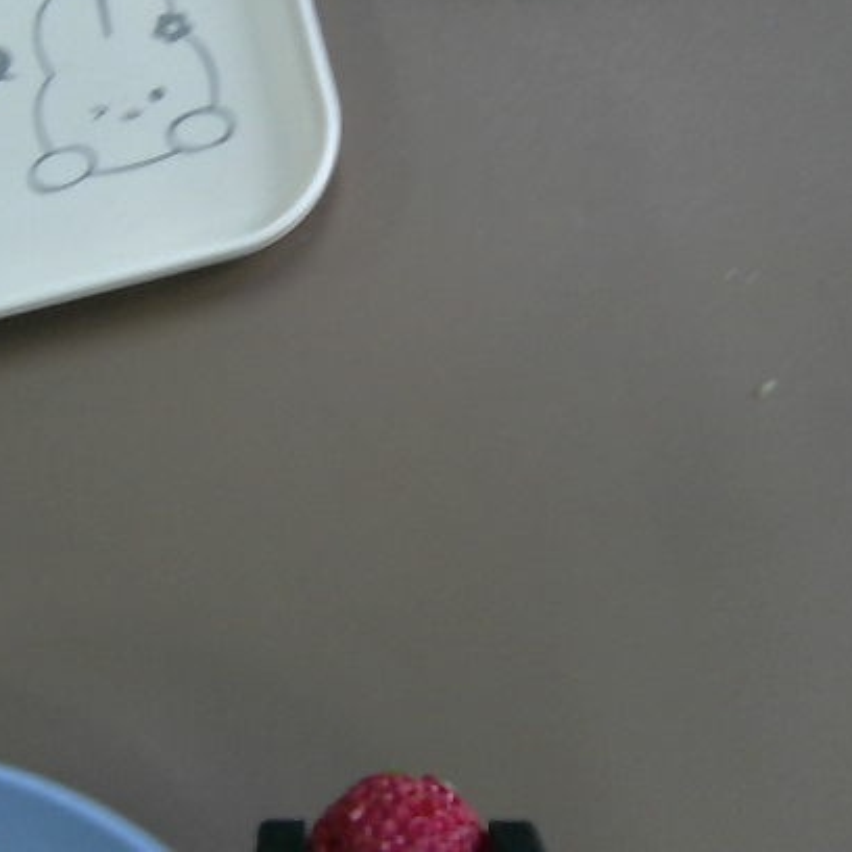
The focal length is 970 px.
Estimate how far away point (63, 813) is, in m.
0.210
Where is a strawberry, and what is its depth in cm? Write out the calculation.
Location: (391, 811)
Edge pixels: (326, 812), (472, 812)
Apparent size = 472 - 326 = 146 px
True size ~ 2.2 cm
Depth = focal length * true size / apparent size = 970 * 2.2 / 146 = 14.6 cm
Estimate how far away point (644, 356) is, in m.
0.235
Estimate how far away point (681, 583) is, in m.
0.223
